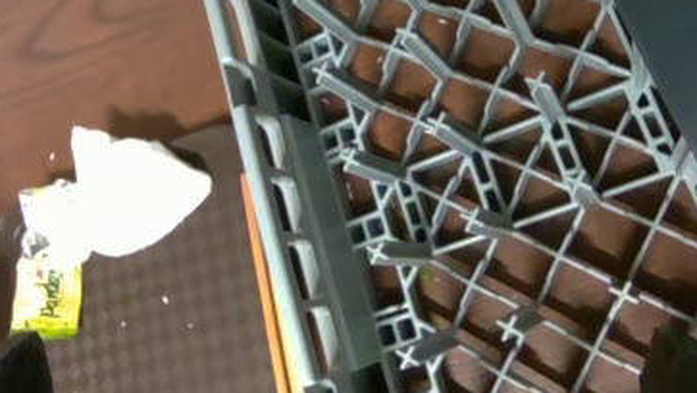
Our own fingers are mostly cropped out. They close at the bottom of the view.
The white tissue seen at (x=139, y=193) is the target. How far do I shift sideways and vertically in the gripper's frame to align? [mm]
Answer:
left 166 mm / down 153 mm
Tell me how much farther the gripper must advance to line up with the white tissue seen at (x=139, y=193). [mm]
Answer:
348 mm
